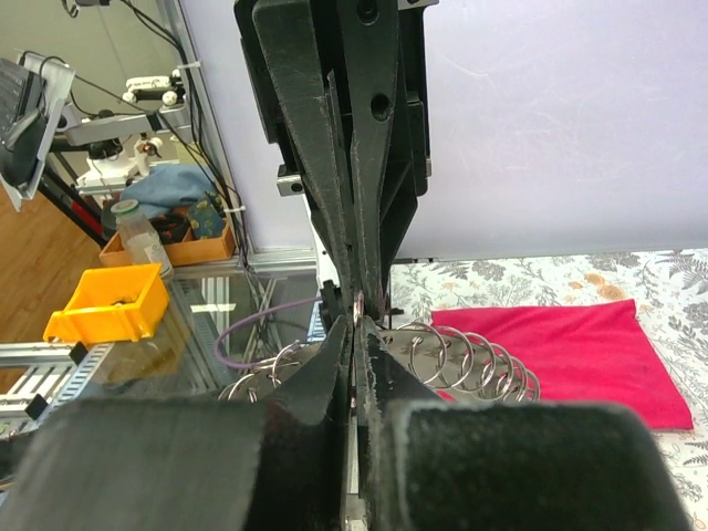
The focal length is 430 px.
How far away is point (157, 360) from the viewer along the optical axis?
0.69 metres

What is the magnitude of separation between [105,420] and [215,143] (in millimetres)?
799

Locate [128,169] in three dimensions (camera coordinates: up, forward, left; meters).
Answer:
(0.298, 1.270, 0.677)

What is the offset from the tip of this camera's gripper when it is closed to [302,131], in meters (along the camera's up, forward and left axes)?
(0.071, 0.013, 0.020)

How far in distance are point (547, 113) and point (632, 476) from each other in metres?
0.79

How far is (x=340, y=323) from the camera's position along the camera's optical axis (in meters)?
0.14

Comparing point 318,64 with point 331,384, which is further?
point 318,64

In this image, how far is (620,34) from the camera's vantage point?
2.101 ft

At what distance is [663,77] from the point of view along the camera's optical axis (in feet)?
2.20

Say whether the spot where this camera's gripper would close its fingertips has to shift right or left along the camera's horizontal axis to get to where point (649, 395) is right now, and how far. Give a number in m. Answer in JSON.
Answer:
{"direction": "right", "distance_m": 0.354}

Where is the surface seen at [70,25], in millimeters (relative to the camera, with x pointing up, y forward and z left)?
(1167, 2044, 1373)

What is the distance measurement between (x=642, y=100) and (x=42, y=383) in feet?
3.46

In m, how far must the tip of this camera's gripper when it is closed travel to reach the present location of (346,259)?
0.03

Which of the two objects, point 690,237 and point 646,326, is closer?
point 646,326

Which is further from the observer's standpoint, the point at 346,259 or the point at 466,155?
the point at 466,155

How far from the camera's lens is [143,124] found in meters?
0.73

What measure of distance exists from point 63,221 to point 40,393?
1.92 metres

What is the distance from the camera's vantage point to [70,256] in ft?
7.10

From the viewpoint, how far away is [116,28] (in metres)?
2.05

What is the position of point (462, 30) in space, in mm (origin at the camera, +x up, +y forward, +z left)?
(364, 652, -159)

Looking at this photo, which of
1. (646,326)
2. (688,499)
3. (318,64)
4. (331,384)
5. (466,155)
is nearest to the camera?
(331,384)

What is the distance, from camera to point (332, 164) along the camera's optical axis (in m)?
0.16

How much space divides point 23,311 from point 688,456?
2225 millimetres

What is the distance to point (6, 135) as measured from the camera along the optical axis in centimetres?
54.5

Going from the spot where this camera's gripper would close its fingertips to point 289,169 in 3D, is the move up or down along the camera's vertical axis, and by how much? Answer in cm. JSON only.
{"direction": "up", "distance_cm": 7.0}

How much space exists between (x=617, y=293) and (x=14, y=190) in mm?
886

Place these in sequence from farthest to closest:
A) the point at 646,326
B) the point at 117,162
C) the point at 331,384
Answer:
the point at 117,162, the point at 646,326, the point at 331,384
